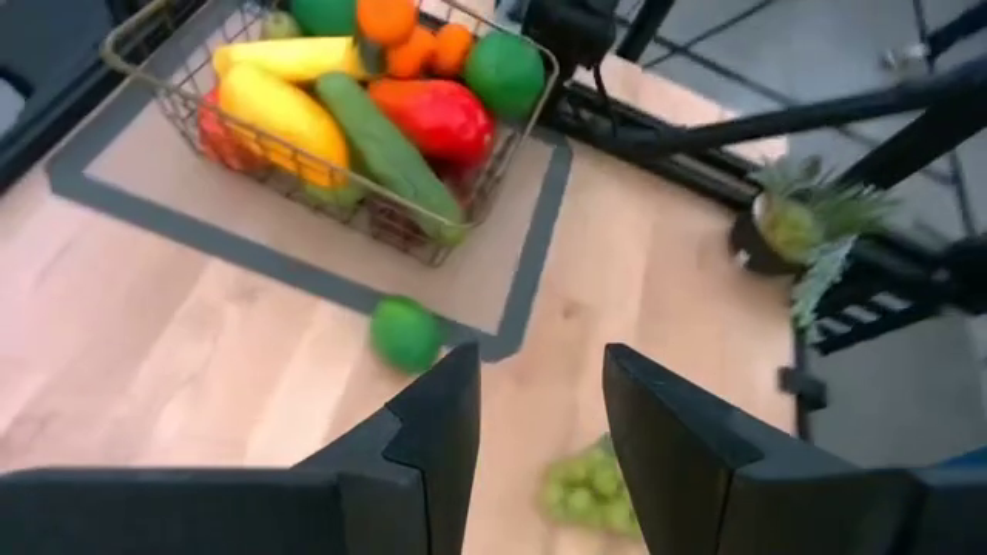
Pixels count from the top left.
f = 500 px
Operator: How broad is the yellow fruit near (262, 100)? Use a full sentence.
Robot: The yellow fruit near (262, 100) measures 2.2 in across.
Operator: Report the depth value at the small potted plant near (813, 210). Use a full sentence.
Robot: The estimated depth of the small potted plant near (813, 210) from the camera is 20.7 in.
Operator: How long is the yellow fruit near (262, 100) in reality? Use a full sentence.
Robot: The overall length of the yellow fruit near (262, 100) works out to 4.3 in.
